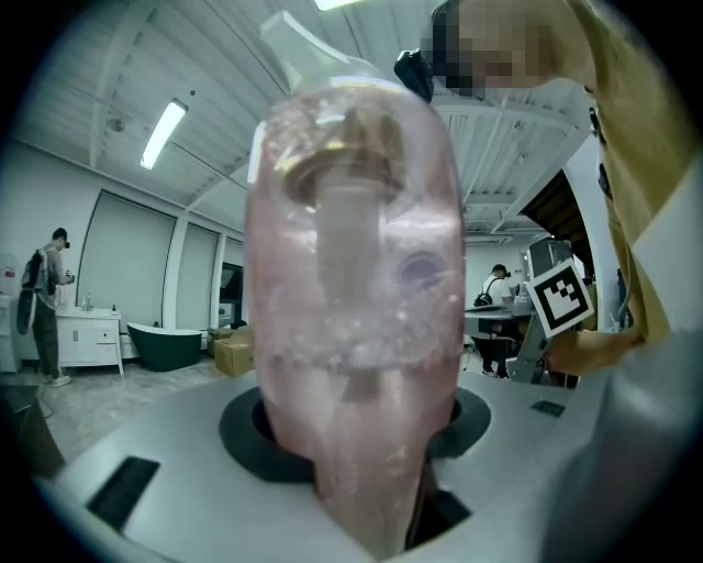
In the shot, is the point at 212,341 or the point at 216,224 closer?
the point at 212,341

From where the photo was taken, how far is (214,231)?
9.668 feet

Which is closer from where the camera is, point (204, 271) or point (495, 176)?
point (495, 176)

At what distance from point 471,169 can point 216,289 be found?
5152 millimetres

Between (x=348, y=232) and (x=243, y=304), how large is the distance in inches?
182.74

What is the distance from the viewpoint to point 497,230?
2995 mm

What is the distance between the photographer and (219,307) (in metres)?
3.146

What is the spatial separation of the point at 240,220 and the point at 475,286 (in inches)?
227.66

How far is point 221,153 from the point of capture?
56.76 inches

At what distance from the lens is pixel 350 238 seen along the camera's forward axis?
7.8cm

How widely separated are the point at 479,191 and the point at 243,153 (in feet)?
11.888

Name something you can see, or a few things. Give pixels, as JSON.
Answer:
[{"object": "bottle", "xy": [353, 329]}]

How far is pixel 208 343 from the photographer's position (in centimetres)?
244.1

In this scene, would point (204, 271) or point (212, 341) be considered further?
point (204, 271)

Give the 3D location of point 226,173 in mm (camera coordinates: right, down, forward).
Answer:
(-1763, -1484, 1713)

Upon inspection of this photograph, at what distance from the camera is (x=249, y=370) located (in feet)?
6.995

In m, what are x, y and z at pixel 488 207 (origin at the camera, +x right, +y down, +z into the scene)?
(2.573, -1.409, 2.524)

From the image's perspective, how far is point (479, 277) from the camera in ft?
11.673
